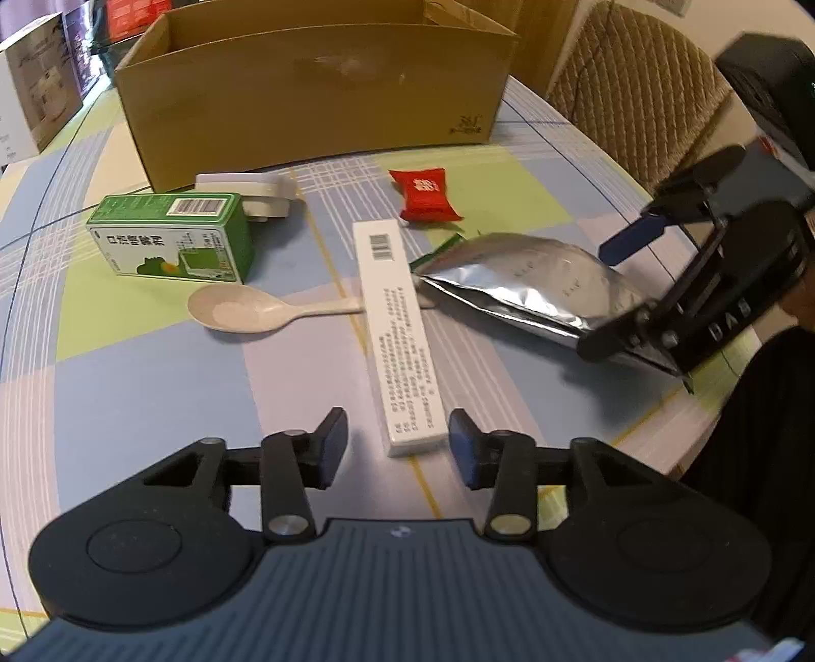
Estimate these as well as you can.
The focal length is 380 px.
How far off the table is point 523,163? 0.0 centimeters
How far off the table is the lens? 19.9 centimeters
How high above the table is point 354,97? 6.3 centimeters
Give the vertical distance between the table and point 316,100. 6.4 centimeters
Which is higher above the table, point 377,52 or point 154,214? point 377,52
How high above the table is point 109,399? 0.0 centimeters
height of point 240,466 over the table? 9.7 centimeters
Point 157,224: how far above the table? 5.4 centimeters
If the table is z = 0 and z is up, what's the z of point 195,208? 5.5 centimeters
